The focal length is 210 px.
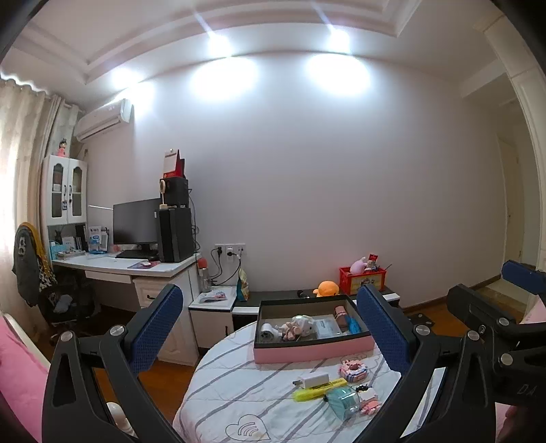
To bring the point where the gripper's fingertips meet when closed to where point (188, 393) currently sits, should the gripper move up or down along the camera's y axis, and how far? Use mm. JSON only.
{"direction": "down", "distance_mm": 286}

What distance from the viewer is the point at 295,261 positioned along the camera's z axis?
5.216ft

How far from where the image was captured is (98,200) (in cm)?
166.7

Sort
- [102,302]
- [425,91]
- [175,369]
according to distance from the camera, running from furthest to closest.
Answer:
[102,302], [425,91], [175,369]

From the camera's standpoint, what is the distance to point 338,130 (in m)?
1.524

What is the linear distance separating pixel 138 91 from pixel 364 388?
8.724 ft

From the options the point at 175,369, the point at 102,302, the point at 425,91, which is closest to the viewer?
the point at 175,369

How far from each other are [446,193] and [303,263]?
1.619 meters

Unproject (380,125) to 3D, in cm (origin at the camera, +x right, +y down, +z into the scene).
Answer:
(98.6, -86.8, 150.3)

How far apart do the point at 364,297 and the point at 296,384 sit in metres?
0.327

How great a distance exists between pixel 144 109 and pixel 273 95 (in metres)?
1.264

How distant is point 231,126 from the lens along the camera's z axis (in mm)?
1559

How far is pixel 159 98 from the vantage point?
1.577 m

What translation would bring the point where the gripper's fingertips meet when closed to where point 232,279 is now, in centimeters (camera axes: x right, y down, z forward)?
(-27.8, 40.0, 146.7)

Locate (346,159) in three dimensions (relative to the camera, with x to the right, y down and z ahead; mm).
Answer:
(623, -514, 1536)

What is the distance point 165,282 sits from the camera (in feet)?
3.564

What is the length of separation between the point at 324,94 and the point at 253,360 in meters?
1.875

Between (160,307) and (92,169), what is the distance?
253.3 centimetres

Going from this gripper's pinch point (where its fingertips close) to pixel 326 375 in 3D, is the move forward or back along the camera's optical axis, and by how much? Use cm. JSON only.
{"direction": "forward", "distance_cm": 17.1}

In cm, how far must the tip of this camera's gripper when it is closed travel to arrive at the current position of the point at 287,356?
36.1

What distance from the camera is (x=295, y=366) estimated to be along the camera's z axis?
0.371 meters

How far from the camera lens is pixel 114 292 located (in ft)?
5.704

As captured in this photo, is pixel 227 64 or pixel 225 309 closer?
pixel 225 309

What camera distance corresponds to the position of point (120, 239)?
1.469 meters

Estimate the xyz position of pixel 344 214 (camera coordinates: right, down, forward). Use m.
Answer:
(0.599, -0.076, 1.559)

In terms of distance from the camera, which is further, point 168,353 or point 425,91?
point 425,91
